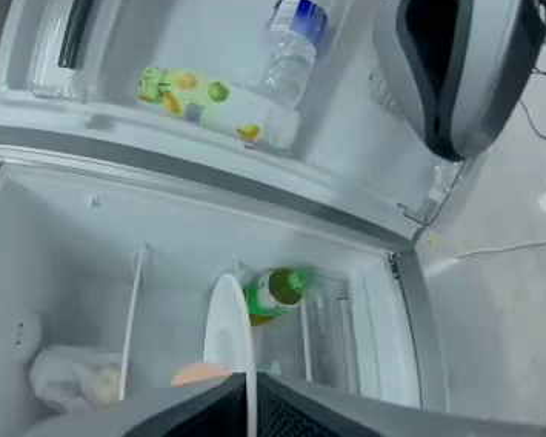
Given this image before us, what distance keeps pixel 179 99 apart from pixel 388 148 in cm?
29.1

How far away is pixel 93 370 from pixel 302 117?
59.1cm

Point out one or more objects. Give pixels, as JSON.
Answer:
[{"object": "egg", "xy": [199, 374]}, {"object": "plate", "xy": [231, 331]}]

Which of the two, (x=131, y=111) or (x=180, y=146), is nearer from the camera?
(x=131, y=111)

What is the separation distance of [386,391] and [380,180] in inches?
16.62

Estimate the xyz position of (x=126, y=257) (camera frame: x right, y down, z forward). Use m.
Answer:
(-0.336, 0.081, 0.470)

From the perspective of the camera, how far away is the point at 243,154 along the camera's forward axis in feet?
0.96

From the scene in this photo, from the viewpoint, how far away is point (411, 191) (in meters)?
0.39

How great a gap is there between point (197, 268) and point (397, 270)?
48.4 centimetres

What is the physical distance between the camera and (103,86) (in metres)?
0.22

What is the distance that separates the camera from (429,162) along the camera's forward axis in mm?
356

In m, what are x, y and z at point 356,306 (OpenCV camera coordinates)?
(0.213, 0.216, 0.540)

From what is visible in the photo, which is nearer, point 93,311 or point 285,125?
point 285,125

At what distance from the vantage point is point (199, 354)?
59.5cm

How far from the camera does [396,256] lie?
1.731 feet

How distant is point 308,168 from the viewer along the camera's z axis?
0.33 m

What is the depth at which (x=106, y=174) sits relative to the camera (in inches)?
11.22

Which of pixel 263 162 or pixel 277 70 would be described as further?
pixel 263 162
